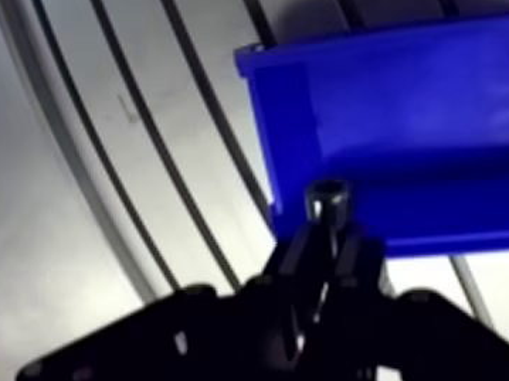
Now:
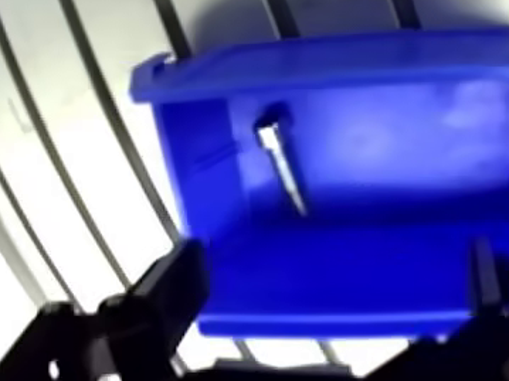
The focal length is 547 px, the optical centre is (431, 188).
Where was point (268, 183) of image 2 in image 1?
[343, 147]
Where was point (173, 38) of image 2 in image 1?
[261, 32]
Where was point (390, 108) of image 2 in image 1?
[440, 80]
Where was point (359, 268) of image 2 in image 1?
[418, 207]
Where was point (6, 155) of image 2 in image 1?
[112, 140]
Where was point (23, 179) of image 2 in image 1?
[127, 160]
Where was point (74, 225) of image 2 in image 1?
[172, 199]
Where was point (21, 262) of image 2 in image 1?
[120, 238]
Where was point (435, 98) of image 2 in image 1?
[476, 70]
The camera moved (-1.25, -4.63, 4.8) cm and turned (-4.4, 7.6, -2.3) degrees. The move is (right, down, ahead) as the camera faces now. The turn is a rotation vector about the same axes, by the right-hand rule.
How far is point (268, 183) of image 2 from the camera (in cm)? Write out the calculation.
Match in image 1: (343, 147)
Lens distortion: small
With the camera's turn undone = (343, 147) rotated by (4.4, -7.6, 2.3) degrees = (268, 97)
Disparity in y = 97 - 183 = -86 px
Pixels from centre = 97 - 188 = -91 px
Depth = (focal length × move down - pixels from centre × move ahead) / disparity = (547 × (-4.63) - (-91) × 4.8) / (-86) = (-2532.61 - (-436.8)) / (-86) = -2095.81 / (-86) = 24.4 cm
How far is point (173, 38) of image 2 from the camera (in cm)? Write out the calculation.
Match in image 1: (261, 32)
Lens distortion: too large to triangulate
Depth by eye ≈ 22.1 cm
